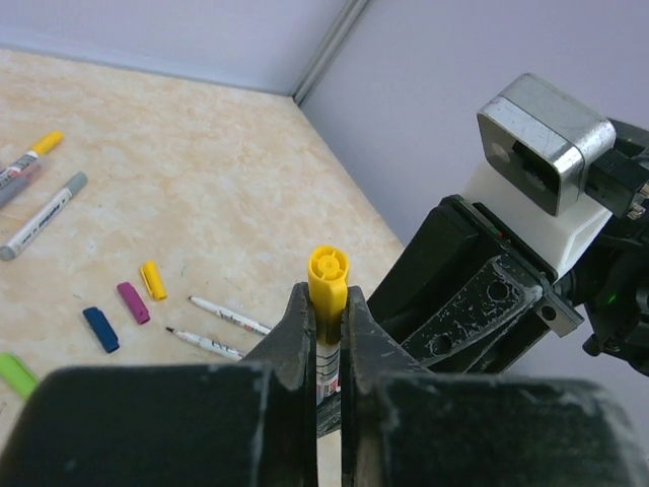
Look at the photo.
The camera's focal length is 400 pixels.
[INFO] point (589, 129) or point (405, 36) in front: point (589, 129)
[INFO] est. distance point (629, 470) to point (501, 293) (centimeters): 13.6
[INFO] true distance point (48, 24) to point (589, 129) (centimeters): 63.0
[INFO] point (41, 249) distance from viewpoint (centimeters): 34.8
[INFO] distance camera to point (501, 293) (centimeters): 15.7
